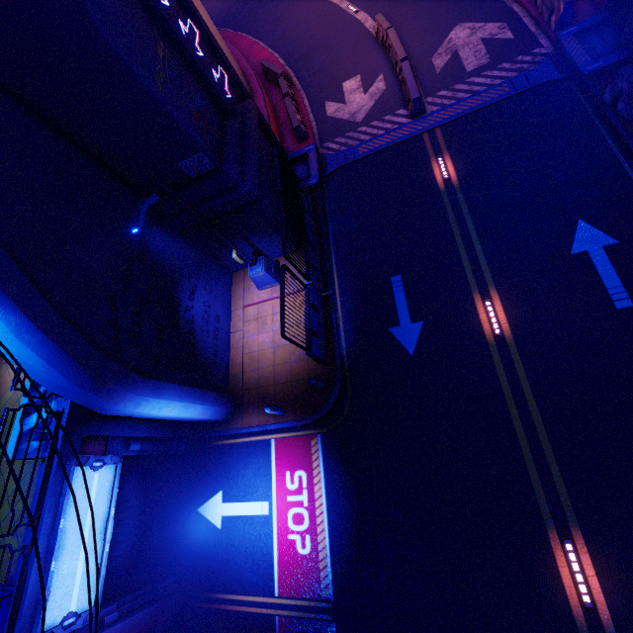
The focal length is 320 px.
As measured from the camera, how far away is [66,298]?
759cm

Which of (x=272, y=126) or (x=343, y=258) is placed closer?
(x=343, y=258)

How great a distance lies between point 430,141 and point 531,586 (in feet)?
46.9

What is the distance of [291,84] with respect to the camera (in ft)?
58.1

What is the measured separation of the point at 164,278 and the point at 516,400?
11296 millimetres

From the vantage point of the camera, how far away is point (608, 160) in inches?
384

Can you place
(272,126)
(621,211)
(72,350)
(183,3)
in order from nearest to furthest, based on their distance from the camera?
(72,350)
(621,211)
(183,3)
(272,126)

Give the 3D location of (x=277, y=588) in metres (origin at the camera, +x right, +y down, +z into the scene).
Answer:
(-1.16, 8.09, 9.40)

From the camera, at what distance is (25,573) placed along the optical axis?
7145mm

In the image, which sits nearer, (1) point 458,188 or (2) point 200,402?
(2) point 200,402

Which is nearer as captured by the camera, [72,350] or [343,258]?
[72,350]

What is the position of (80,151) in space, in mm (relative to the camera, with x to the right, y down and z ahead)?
(-6574, -4589, 8820)

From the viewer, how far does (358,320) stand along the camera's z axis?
11.3m

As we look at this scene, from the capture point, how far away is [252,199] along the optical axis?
10.1 metres

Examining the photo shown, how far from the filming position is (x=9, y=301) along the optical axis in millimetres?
6312

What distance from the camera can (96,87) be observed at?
24.6 ft

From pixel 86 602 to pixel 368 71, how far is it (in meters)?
22.4

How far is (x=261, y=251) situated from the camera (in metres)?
13.2

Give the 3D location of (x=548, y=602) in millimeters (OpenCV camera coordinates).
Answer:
(5196, 6414, 7090)

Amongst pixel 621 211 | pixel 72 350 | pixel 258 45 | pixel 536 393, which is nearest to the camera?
pixel 72 350

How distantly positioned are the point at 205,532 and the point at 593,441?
39.1ft

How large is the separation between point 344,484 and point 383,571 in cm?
228

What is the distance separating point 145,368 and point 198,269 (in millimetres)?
4603
